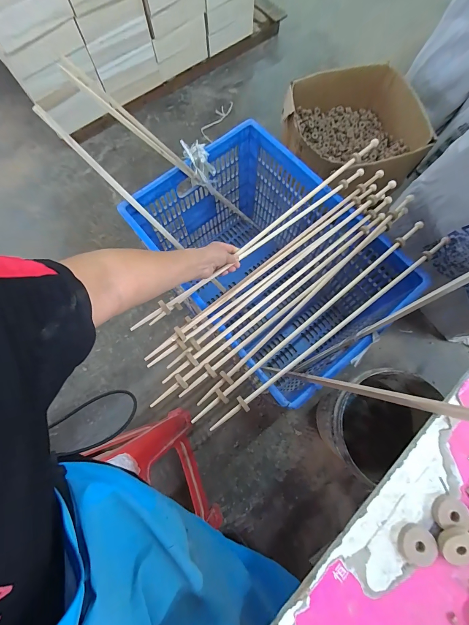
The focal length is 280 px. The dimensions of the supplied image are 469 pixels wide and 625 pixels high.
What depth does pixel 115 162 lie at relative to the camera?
4.159 ft

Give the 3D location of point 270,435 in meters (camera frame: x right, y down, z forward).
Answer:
(0.122, 0.411, 0.920)

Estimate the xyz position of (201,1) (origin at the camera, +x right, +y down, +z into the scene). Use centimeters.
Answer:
(-12.1, -114.8, 104.7)

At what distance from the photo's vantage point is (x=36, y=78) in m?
0.968

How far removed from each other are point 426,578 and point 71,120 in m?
1.622

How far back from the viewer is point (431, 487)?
30.8cm

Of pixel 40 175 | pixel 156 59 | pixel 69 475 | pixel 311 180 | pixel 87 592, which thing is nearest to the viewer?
pixel 87 592

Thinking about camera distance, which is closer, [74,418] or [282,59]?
[74,418]

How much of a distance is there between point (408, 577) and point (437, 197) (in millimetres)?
706

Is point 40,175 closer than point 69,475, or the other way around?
point 69,475

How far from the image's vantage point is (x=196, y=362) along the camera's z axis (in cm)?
59.3

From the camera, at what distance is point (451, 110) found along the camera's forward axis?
997mm

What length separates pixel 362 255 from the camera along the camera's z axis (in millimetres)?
752

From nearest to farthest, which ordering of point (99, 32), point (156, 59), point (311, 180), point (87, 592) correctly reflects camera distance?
point (87, 592) → point (311, 180) → point (99, 32) → point (156, 59)

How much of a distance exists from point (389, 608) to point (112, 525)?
0.306 metres

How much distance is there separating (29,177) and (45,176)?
0.061 metres

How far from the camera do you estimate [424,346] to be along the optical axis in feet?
3.226

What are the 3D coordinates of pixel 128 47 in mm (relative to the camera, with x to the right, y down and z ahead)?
(-387, -971, 1038)

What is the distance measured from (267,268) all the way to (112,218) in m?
0.895

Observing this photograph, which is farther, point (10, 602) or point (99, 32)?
point (99, 32)

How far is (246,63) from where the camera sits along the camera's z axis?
52.01 inches

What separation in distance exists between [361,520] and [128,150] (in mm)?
1483

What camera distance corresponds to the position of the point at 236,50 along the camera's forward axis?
1.295m
